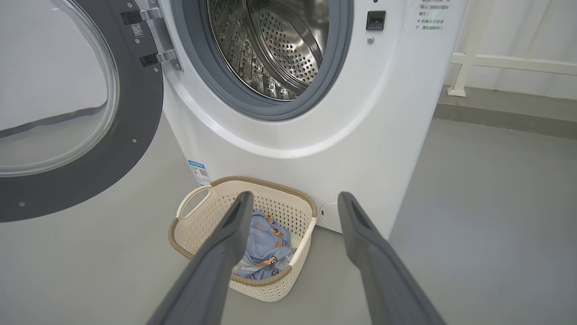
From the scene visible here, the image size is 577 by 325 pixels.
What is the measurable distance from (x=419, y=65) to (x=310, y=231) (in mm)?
291

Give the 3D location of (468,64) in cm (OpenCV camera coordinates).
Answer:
(70.1, -37.4, 84.1)

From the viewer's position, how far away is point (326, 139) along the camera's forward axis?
15.72 inches

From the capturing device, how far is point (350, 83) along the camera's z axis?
12.74 inches

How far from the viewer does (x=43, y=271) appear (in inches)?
20.67

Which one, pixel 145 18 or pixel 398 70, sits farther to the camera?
pixel 145 18

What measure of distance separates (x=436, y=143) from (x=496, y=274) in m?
0.492

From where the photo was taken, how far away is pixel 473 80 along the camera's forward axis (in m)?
0.942

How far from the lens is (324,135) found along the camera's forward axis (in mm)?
398

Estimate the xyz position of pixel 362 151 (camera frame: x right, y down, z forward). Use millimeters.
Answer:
(122, -15, 365)

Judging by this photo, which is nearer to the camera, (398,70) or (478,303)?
(398,70)

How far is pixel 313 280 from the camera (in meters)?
0.468

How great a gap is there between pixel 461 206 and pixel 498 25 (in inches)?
27.85

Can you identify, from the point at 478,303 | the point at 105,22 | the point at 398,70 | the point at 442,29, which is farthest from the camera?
the point at 478,303

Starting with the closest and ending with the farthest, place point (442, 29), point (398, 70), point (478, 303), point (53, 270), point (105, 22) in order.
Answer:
point (442, 29) < point (398, 70) < point (105, 22) < point (478, 303) < point (53, 270)

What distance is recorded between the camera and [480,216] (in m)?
0.551

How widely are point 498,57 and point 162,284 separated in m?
1.306

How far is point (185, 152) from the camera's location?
24.66 inches

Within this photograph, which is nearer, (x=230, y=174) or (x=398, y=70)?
(x=398, y=70)

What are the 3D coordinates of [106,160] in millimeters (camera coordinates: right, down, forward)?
(-337, 0, 411)

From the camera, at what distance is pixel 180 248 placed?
1.357 ft

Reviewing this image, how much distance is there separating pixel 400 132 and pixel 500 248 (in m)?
0.429

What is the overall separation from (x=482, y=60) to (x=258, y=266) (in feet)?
3.461
